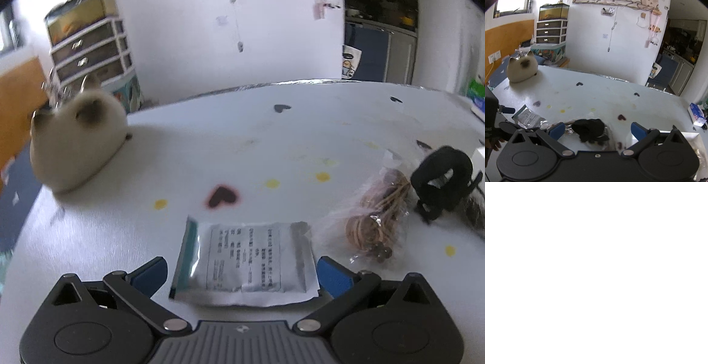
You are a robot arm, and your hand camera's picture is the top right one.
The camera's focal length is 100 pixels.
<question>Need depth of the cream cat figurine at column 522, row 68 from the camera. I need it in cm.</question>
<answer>36.0</answer>
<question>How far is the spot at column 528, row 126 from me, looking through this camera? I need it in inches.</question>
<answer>9.5</answer>
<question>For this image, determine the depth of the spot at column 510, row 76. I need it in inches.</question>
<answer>13.6</answer>
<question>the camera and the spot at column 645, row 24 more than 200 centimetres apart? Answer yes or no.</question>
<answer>No.</answer>
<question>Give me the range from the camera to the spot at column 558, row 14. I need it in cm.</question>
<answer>77.1</answer>
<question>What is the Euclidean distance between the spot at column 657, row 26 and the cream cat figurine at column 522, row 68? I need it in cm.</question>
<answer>132.2</answer>
